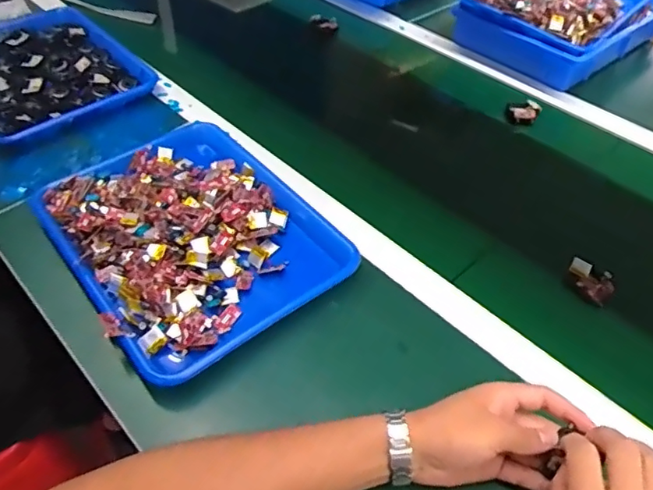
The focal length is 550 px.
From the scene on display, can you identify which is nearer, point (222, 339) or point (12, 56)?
point (222, 339)

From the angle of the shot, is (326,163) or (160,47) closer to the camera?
(326,163)

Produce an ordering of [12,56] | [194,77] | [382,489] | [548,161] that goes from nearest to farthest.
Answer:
[382,489] < [548,161] < [12,56] < [194,77]

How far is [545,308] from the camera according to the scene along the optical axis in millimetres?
583

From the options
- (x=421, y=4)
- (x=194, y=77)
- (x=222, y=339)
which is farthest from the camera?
(x=194, y=77)

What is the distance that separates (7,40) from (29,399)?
54.8 centimetres

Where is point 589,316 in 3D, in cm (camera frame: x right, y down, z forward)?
(27.3, 7.4, 57.2)

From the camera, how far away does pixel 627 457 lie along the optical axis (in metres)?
0.357

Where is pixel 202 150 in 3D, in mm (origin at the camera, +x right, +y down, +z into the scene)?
(-163, -124, 722)

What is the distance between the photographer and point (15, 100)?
75.9 centimetres

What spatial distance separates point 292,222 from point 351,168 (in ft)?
1.826

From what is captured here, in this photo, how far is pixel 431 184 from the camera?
1476 millimetres

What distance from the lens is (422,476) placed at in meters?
0.420

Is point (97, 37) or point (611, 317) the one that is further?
point (97, 37)

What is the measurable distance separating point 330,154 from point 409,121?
370 millimetres

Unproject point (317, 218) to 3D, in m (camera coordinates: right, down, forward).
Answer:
(-0.010, -0.030, 0.630)

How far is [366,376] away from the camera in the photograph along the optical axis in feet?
1.913

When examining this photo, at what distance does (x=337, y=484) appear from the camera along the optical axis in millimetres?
413

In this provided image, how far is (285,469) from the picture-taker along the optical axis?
40.3cm

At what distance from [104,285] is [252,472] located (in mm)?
267

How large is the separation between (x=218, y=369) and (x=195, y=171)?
0.909 feet

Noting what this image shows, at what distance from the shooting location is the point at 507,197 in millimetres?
786

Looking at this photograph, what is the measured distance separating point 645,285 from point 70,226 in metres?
0.721
